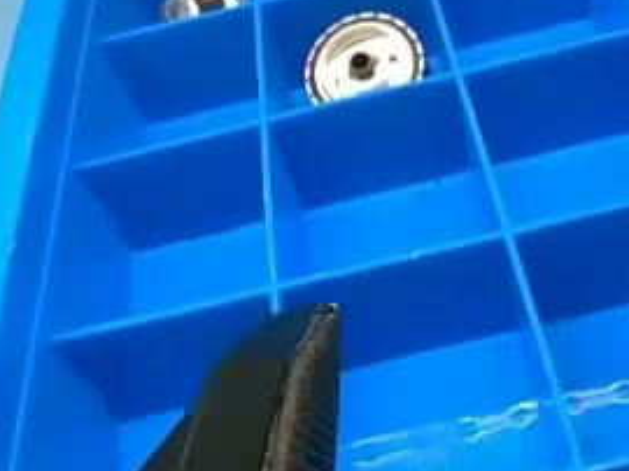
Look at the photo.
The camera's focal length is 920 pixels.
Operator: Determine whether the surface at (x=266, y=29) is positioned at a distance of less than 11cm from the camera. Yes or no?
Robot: No
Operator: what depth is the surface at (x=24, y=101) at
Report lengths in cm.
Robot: 23.1cm, roughly.
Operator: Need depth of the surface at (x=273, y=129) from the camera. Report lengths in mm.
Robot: 233mm, roughly.
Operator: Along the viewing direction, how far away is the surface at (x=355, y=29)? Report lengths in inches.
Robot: 9.9in.
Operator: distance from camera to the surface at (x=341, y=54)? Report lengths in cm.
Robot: Depth: 25.5cm.
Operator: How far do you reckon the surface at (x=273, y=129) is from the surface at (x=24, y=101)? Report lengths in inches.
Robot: Around 2.4in.
